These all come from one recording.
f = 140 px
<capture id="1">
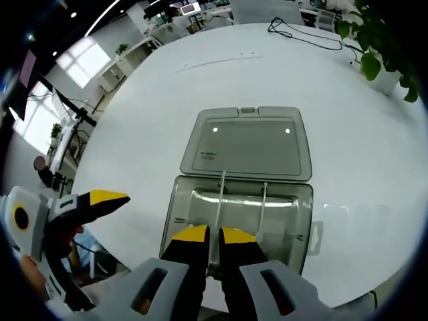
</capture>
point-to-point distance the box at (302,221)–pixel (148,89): 54.6 cm.
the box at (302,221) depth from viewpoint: 12.2 cm.
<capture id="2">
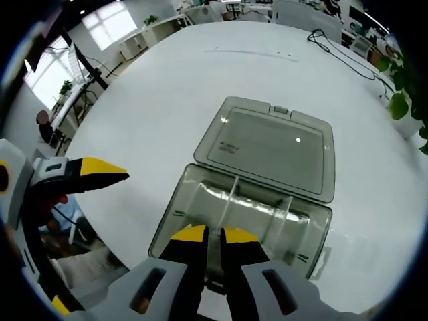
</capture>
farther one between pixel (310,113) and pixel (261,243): Pixel (310,113).
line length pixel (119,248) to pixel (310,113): 39.9 cm.
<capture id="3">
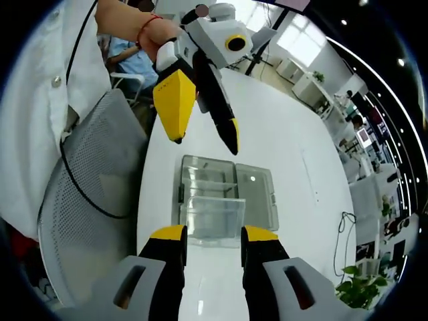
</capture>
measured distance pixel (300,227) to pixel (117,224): 47.5 cm.
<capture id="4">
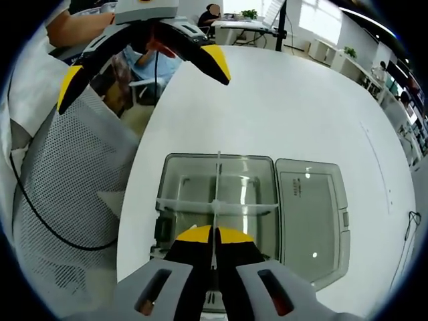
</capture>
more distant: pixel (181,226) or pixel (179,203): Pixel (181,226).
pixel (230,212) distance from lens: 15.1 cm.
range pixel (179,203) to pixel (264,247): 10.2 cm.
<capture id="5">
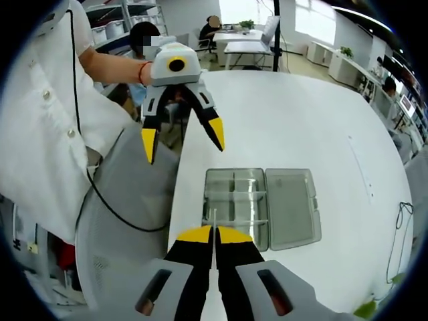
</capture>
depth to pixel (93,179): 17.9 cm.
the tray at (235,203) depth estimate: 28.1 cm.
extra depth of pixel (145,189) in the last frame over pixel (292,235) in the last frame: 5.0 cm.
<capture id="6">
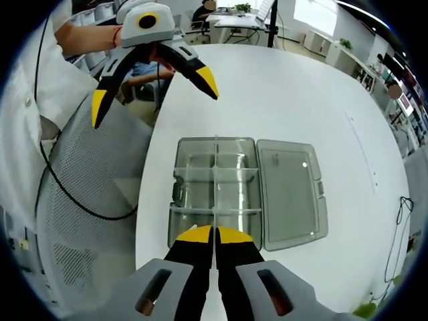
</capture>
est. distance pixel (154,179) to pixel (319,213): 28.2 cm.
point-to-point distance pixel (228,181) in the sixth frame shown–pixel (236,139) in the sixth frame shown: 6.5 cm.
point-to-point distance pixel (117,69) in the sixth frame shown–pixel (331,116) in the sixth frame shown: 48.7 cm.
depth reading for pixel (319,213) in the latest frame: 16.7 cm.
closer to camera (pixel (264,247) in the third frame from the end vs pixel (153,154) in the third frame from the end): Pixel (264,247) in the third frame from the end.
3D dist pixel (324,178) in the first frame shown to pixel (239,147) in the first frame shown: 13.1 cm.
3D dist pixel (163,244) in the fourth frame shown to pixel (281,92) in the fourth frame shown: 35.6 cm.
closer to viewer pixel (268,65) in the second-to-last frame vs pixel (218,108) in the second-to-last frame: Pixel (218,108) in the second-to-last frame.
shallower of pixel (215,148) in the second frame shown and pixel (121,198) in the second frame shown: Pixel (215,148) in the second frame shown.
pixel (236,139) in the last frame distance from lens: 20.5 cm.
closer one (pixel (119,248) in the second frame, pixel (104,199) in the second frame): Pixel (119,248) in the second frame.
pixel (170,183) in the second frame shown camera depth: 19.1 cm.
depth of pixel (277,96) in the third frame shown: 70.1 cm.
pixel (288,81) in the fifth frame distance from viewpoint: 53.7 cm.
